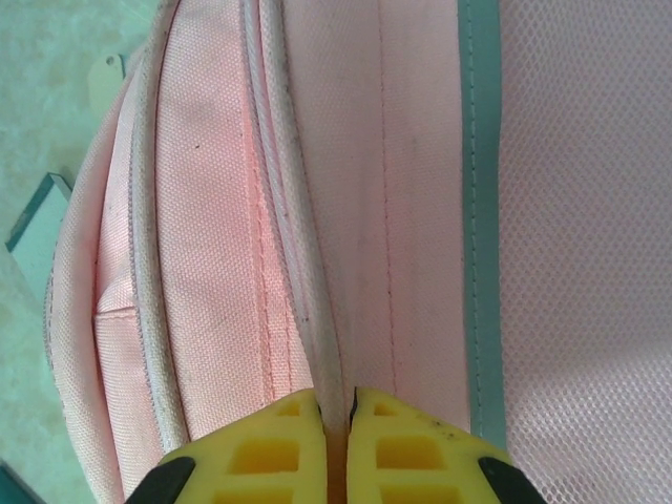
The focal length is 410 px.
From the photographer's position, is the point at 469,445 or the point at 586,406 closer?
the point at 469,445

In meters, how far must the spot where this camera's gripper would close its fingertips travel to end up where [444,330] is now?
0.039

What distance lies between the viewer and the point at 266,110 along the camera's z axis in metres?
0.083

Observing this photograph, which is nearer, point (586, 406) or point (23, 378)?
point (586, 406)

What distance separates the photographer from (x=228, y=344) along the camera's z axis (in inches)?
4.12

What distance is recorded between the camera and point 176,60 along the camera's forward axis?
0.367 feet

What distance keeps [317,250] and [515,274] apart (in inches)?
2.40

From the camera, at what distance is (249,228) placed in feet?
0.348

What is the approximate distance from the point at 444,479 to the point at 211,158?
0.090 metres

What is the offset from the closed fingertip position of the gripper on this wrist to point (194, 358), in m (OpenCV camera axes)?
(-0.037, -0.009, 0.011)

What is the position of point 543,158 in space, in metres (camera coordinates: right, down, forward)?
(0.057, -0.027, 0.113)

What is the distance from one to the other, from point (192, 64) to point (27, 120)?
1.415 feet

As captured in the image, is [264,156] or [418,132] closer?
[264,156]

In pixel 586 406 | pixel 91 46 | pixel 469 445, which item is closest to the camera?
pixel 469 445

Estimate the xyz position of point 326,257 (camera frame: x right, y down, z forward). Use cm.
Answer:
(-0.2, 0.0, 8.4)

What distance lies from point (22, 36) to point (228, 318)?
0.517 m

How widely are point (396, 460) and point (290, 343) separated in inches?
1.61

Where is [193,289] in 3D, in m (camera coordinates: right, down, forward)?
(-0.036, 0.008, 0.105)

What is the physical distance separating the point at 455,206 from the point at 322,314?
55 mm

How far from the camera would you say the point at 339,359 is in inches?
3.20

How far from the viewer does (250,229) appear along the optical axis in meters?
0.106

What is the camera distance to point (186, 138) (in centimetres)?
10.9

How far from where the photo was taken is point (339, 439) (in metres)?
0.077

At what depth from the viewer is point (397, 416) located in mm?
76

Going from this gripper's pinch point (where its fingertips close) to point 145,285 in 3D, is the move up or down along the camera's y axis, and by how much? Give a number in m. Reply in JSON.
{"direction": "up", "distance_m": 0.028}

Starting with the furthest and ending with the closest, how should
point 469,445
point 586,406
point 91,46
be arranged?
1. point 91,46
2. point 586,406
3. point 469,445

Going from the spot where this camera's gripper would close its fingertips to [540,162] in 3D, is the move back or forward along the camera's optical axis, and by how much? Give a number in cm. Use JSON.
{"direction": "forward", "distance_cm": 2.0}
